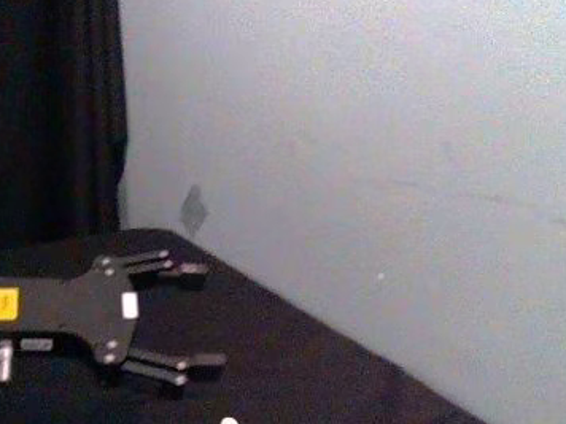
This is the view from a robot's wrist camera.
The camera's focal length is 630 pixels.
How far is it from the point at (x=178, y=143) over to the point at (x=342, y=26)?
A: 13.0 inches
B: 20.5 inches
A

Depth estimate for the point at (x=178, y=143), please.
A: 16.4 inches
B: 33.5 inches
B

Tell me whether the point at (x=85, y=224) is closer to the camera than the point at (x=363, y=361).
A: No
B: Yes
A

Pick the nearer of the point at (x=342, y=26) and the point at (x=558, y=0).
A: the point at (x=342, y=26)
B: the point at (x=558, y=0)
B

